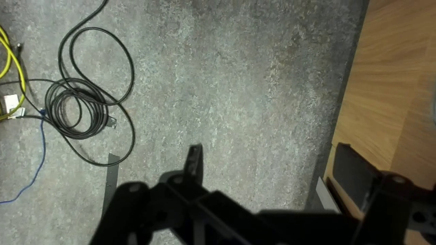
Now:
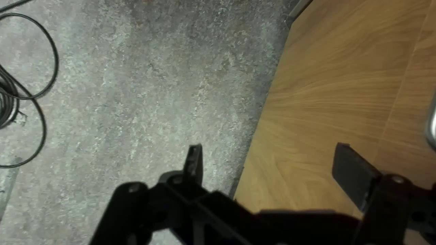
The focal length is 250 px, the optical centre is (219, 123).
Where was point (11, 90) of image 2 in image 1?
[99, 98]
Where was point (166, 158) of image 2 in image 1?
[246, 142]
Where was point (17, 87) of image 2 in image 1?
[104, 95]
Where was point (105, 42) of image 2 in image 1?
[171, 39]
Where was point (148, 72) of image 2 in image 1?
[217, 61]
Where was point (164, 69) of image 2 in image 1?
[232, 56]
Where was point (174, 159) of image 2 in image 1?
[254, 143]
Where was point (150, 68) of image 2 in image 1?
[218, 56]
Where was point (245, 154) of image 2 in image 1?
[326, 130]
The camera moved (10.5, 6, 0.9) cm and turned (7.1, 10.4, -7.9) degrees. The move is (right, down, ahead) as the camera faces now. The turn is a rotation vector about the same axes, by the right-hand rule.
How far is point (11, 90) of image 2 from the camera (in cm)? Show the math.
Match in image 1: (99, 98)
Lens distortion: small
Without the rotation = (99, 98) rotated by (-7.1, -10.4, 7.9) degrees = (42, 107)
Shift in x = 42 - 11 = 31 px
Pixels from centre = 42 - 219 = -177 px
Depth = (focal length × move right - pixels from centre × move ahead) / shift = (250 × 10.5 - (-177) × 0.9) / 31 = (2625 - (-159.3)) / 31 = 2784.3 / 31 = 89.8 cm
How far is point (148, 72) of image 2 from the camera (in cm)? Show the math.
Match in image 1: (217, 61)
Lens distortion: small
Without the rotation = (217, 61) rotated by (-7.1, -10.4, 7.9) degrees = (178, 90)
Shift in x = 178 - 148 = 30 px
Pixels from centre = 178 - 219 = -41 px
Depth = (focal length × move right - pixels from centre × move ahead) / shift = (250 × 10.5 - (-41) × 0.9) / 30 = (2625 - (-36.9)) / 30 = 2661.9 / 30 = 88.7 cm
